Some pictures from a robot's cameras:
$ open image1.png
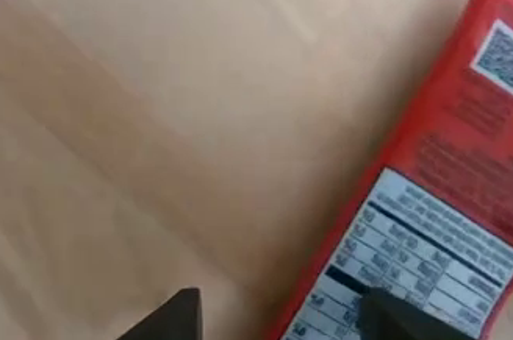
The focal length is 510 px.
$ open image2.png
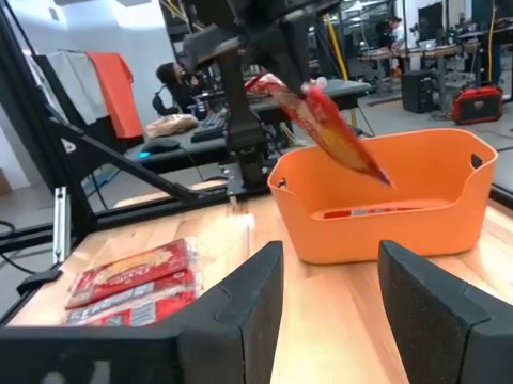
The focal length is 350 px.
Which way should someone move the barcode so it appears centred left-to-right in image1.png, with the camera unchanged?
left

